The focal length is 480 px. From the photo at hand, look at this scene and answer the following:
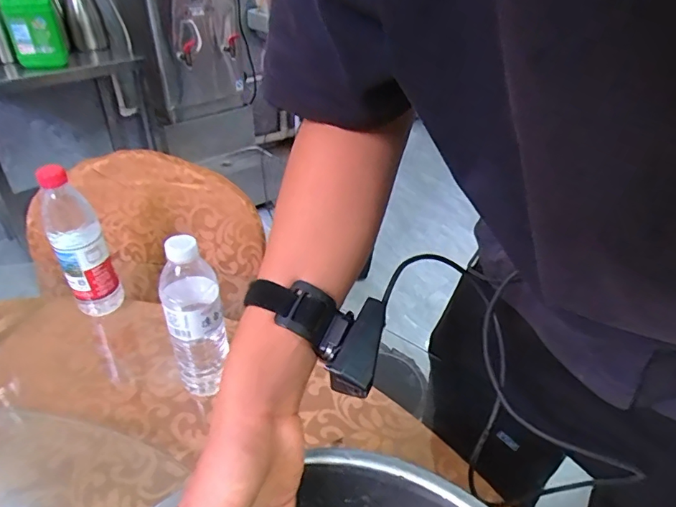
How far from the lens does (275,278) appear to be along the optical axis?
1.142ft

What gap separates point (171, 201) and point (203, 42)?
4.494ft

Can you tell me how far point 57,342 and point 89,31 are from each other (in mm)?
1226

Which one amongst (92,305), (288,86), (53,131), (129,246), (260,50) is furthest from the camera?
(260,50)

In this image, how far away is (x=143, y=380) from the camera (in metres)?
0.62

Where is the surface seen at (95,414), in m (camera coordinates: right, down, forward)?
(-0.291, 0.194, 0.580)

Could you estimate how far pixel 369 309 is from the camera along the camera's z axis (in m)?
0.36

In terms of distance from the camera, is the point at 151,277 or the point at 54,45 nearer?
the point at 151,277

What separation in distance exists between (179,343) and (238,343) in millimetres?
255

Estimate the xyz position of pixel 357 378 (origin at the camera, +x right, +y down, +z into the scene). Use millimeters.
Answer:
(13, 88, 338)

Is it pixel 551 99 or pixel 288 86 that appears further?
pixel 288 86

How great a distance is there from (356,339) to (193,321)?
0.24 m

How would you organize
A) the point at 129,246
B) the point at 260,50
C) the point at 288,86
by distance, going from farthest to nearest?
1. the point at 260,50
2. the point at 129,246
3. the point at 288,86

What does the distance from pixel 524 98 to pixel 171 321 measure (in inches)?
16.70

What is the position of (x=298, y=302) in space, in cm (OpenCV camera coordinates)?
(-2.7, 3.4, 33.6)

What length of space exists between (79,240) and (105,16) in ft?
3.95

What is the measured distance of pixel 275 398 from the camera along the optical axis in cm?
32.4

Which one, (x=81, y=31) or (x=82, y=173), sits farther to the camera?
(x=81, y=31)

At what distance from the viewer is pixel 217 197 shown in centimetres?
76.6

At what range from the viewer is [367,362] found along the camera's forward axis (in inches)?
13.53

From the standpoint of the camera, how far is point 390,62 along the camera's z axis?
0.895ft

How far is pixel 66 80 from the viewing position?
4.893 ft

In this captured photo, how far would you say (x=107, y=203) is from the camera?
0.74 m
